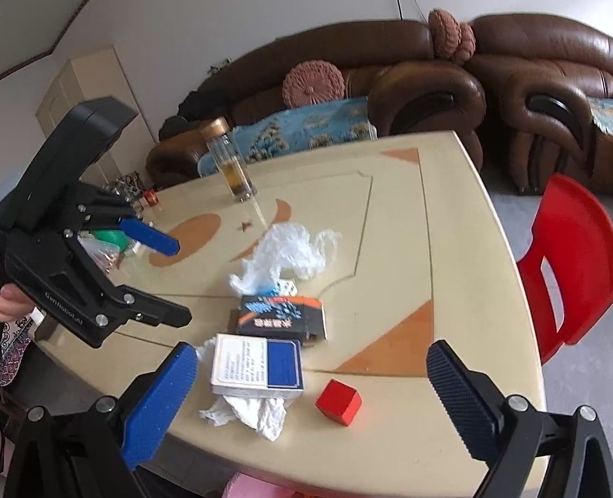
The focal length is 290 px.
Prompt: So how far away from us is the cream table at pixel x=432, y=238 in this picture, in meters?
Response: 0.381 meters, roughly.

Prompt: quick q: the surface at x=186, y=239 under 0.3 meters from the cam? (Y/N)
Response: N

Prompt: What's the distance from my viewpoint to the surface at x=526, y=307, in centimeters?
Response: Looks like 24.7 centimeters.

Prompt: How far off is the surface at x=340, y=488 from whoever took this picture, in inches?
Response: I'd say 7.1 inches.

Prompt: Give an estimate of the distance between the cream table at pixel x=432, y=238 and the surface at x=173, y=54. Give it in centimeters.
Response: Approximately 260.1 centimeters.

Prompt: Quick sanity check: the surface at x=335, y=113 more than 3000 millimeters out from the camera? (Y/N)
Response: N

